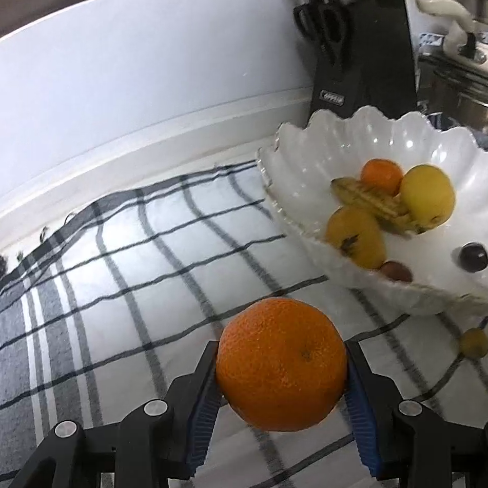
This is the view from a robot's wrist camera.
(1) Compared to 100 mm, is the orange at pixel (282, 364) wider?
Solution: No.
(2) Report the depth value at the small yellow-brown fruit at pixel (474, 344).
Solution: 186 mm.
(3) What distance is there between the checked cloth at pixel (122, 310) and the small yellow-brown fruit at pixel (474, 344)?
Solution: 271 mm.
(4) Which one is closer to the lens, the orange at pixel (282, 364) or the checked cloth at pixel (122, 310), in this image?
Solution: The orange.
